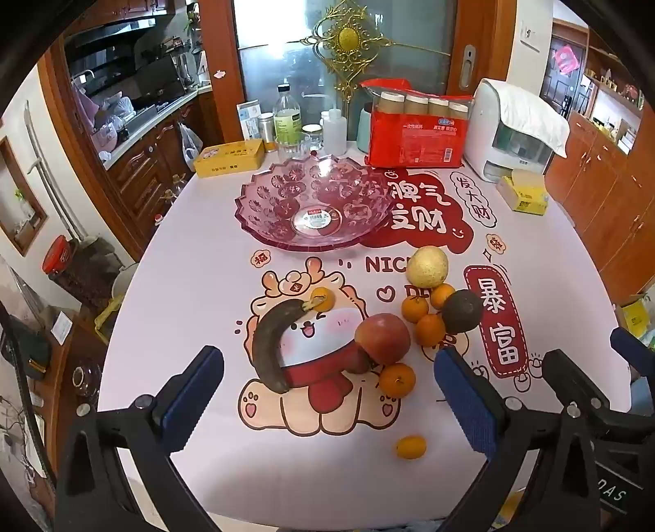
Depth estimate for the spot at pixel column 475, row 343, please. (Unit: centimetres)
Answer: 32.2 centimetres
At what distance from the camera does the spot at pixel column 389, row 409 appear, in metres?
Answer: 0.279 metres
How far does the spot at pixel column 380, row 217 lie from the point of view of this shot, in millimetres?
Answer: 392 millimetres
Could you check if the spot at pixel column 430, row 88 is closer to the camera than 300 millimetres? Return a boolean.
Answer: False
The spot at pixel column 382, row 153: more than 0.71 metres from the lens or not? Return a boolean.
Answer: False
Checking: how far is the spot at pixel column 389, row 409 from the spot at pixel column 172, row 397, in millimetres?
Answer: 278 millimetres
